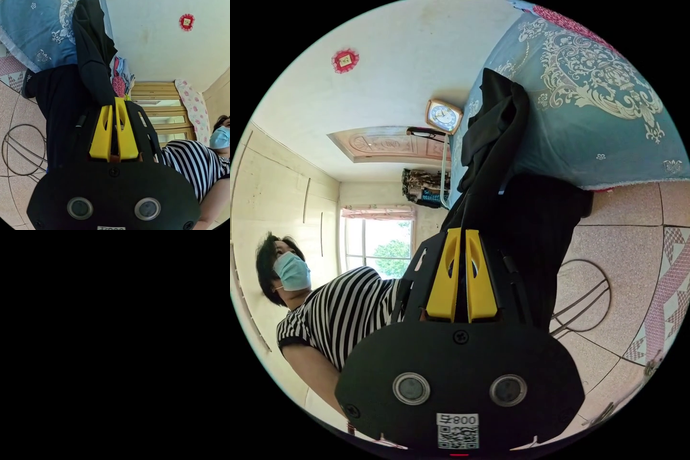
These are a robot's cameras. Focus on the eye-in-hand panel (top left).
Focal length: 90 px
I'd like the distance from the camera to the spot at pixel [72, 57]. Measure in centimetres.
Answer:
That's 35.8 centimetres.
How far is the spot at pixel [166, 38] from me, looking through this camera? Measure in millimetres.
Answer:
Around 1015 millimetres.
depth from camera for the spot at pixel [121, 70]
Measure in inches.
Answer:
The camera is 49.9 inches from the spot at pixel [121, 70].
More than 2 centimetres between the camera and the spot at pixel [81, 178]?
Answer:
yes
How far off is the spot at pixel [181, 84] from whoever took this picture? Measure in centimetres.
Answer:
I'd estimate 197.8 centimetres.
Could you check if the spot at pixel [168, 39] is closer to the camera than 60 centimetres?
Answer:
no
